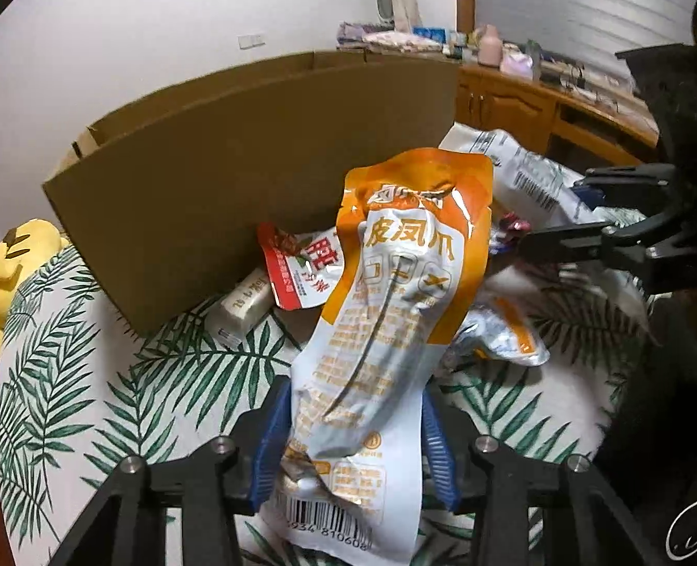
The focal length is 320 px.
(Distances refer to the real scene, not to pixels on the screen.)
The distance separating point [379, 128] and point [565, 239] is roughly 5.9 inches.
distance from point [157, 428] to point [613, 403] is roughly 10.8 inches
In the comparison between point [247, 131] and point [379, 128], the closer to the camera is point [247, 131].
